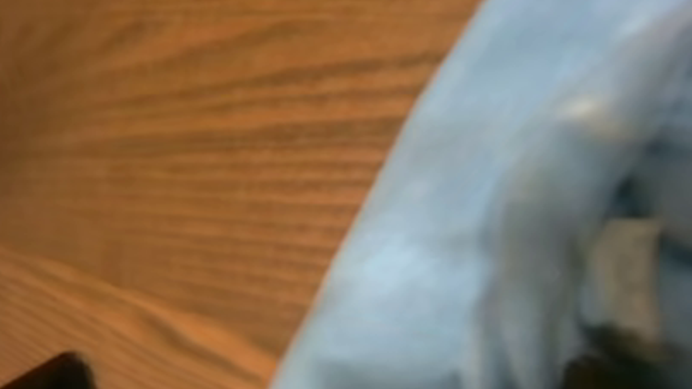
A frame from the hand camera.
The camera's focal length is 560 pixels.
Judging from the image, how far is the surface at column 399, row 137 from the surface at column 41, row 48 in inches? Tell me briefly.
About 8.1 inches apart.
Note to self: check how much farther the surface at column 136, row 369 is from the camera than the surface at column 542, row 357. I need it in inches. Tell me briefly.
Roughly 3.5 inches farther from the camera.
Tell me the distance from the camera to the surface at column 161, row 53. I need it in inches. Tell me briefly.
Depth: 9.5 inches.
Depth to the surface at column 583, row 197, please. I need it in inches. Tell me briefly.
Around 5.8 inches.
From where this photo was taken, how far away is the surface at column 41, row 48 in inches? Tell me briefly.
That's 11.0 inches.
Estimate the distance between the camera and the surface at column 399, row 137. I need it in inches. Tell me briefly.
The depth is 7.4 inches.
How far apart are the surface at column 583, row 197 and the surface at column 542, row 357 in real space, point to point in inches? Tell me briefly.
Around 1.7 inches, point to point.
